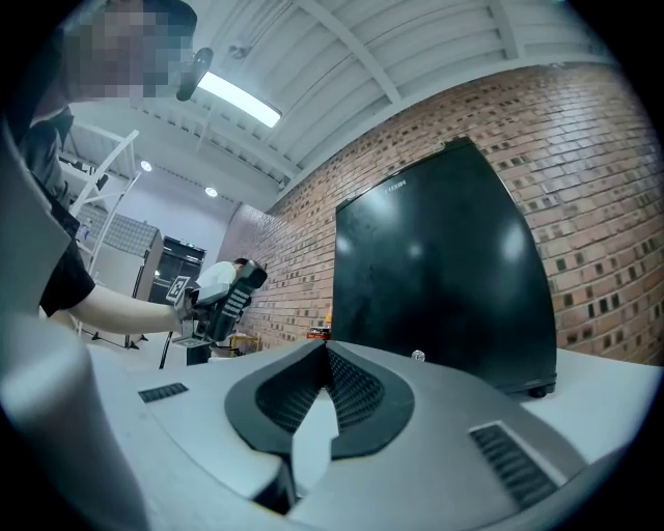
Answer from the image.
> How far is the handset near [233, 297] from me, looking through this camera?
Roughly 277 mm
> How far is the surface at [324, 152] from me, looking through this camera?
Roughly 1623 mm
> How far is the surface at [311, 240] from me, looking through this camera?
Roughly 1219 mm
